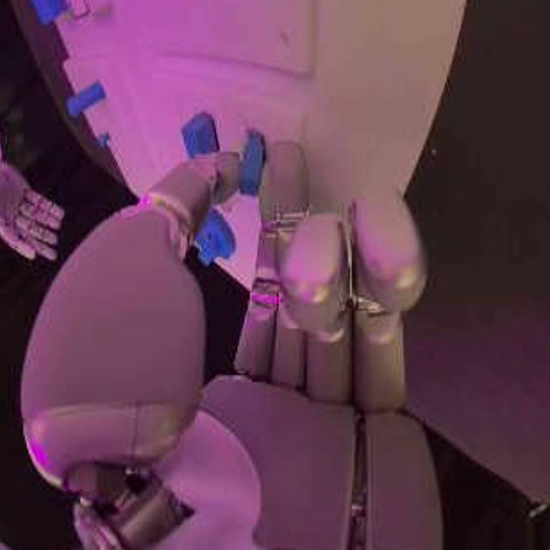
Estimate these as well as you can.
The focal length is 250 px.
Question: Compare the depth of the spot at (x=215, y=86) and the spot at (x=236, y=265). Which is farther?
[A] the spot at (x=215, y=86)
[B] the spot at (x=236, y=265)
Answer: B

Question: Compare the depth of the spot at (x=433, y=134) and the spot at (x=411, y=350). Which is farther?
[A] the spot at (x=411, y=350)
[B] the spot at (x=433, y=134)
Answer: A

Question: Compare the depth of the spot at (x=306, y=11) and the spot at (x=136, y=75). Which is farther?
[A] the spot at (x=306, y=11)
[B] the spot at (x=136, y=75)
Answer: B

Question: How far back from the lens is the spot at (x=127, y=175)?
[A] 18.5 in
[B] 26.9 in
[C] 12.7 in
Answer: C

Question: The spot at (x=236, y=265) is how far from the spot at (x=215, y=86)?
[A] 7.0 in
[B] 15.4 in
[C] 33.6 in
[D] 73.3 in
Answer: A

Question: What's the spatial distance between the spot at (x=433, y=134) and the spot at (x=306, y=11)?
[A] 2.3 in
[B] 3.8 in
[C] 6.1 in
[D] 10.0 in
Answer: A

